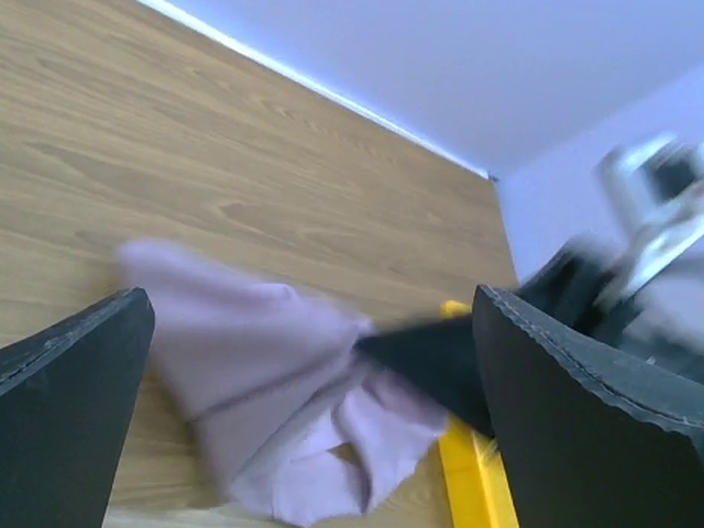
the point at [483, 496] depth (from camera) - 61.7 cm.
the point at [152, 126] depth (from camera) - 58.5 cm.
the point at [660, 248] depth (from camera) - 25.4 cm.
